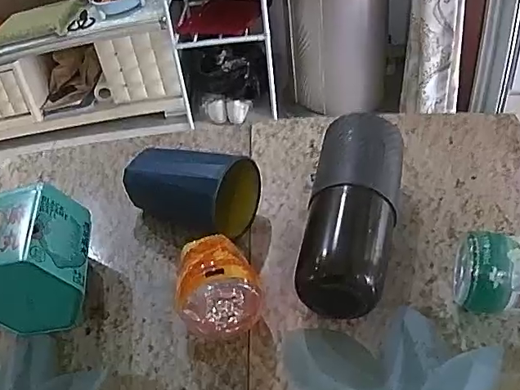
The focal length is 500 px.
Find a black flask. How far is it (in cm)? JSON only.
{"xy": [358, 176], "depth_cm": 38.7}
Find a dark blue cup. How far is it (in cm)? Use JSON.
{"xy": [203, 194], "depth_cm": 41.3}
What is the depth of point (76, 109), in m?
1.845
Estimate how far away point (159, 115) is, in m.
1.875
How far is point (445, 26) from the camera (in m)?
1.310
